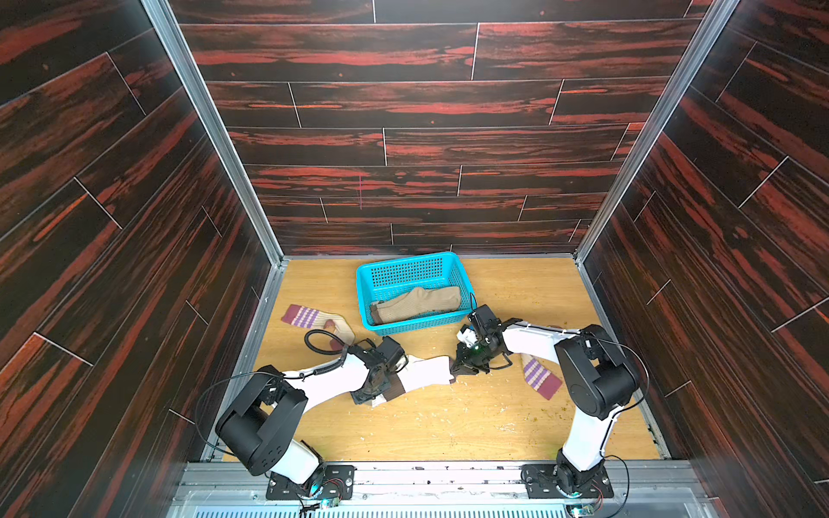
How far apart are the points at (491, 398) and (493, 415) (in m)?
0.046
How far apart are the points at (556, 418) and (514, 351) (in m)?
0.305
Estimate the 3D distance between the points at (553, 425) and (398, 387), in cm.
42.5
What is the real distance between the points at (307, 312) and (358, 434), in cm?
43.6
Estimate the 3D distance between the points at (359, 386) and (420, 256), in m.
0.602
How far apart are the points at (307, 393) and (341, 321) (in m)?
0.543
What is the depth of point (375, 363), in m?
0.654
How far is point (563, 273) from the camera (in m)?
1.176
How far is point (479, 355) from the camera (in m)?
0.826
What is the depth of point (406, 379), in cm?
90.8
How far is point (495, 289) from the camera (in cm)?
112.6
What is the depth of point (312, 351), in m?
0.746
